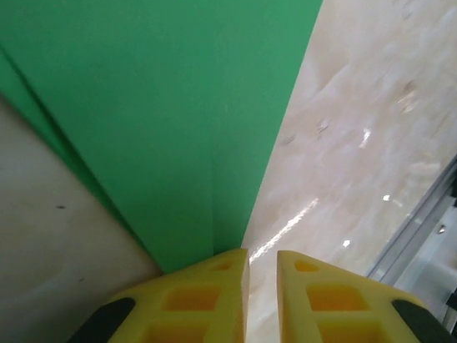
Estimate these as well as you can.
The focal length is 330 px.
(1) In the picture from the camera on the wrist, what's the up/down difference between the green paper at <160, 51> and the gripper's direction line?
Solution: up: 6.1cm
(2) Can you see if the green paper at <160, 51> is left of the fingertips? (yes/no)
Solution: yes
